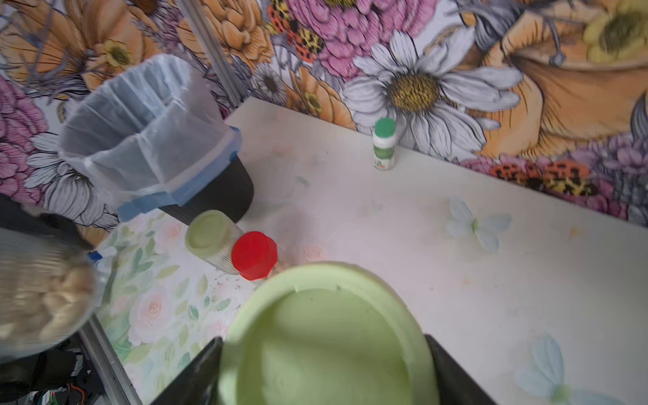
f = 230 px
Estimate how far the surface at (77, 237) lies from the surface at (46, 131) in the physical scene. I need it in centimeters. 54.8 cm.
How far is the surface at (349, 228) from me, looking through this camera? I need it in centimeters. 49.0 cm.
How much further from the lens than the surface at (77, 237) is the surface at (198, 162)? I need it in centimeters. 17.6 cm.
